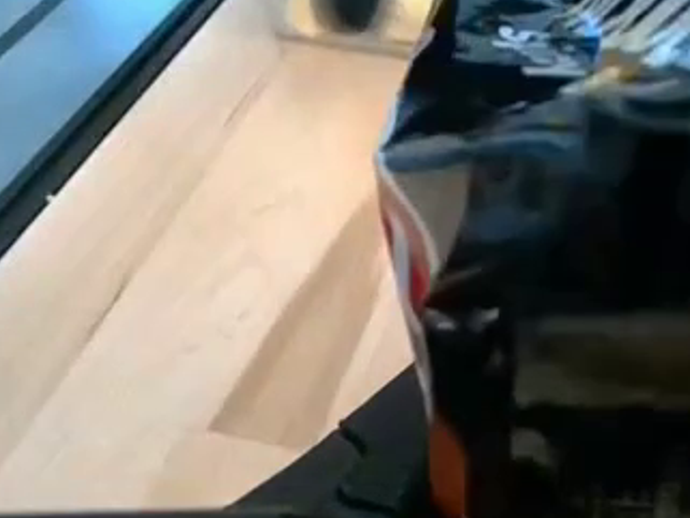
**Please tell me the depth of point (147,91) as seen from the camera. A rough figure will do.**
Roughly 31 centimeters from the viewpoint.

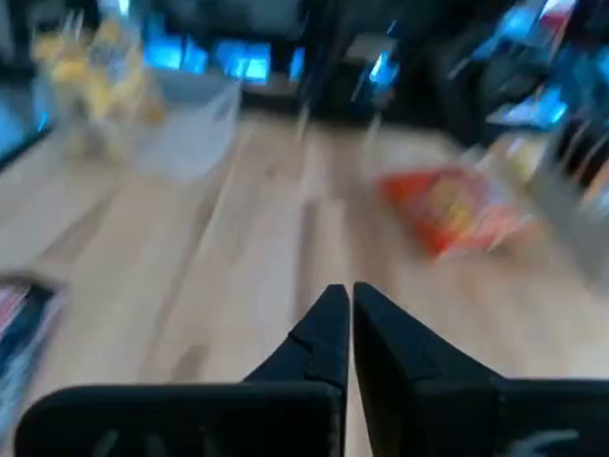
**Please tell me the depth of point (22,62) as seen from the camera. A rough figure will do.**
Roughly 65 centimeters from the viewpoint.

